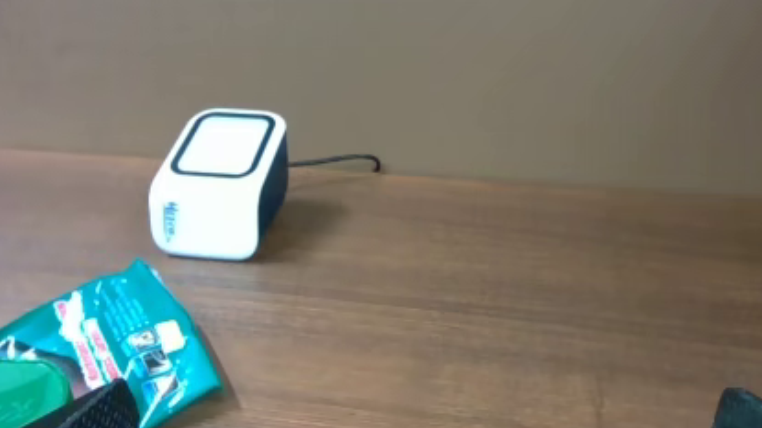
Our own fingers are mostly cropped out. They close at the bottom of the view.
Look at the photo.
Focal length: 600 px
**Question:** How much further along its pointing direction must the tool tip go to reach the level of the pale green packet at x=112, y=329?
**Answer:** 22.1 centimetres more.

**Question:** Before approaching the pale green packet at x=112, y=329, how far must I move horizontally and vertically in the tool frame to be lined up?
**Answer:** It's 19.1 centimetres to the left and 15.3 centimetres down in the gripper's frame.

